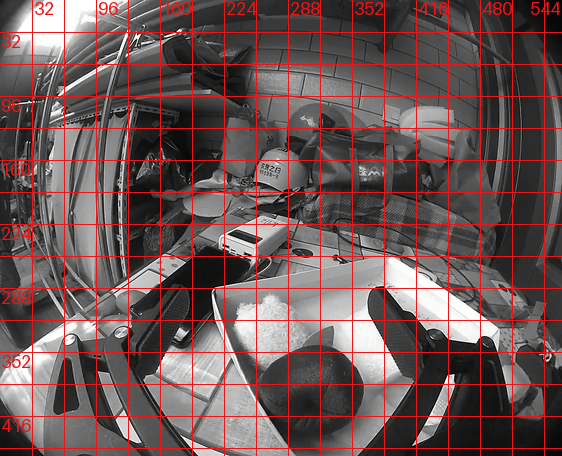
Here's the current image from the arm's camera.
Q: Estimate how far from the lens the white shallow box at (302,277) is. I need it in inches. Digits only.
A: 9.8
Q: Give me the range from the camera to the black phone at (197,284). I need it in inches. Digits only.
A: 8.9
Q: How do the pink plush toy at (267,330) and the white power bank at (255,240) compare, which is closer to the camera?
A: pink plush toy
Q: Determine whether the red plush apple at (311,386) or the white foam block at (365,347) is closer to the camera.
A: red plush apple
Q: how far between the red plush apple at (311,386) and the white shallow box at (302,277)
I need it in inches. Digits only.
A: 6.1
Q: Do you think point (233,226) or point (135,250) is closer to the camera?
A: point (233,226)
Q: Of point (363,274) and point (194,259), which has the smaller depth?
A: point (194,259)
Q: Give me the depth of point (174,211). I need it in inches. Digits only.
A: 31.4
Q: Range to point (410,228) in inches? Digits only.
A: 23.8
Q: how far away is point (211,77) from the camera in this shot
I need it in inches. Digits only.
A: 26.2
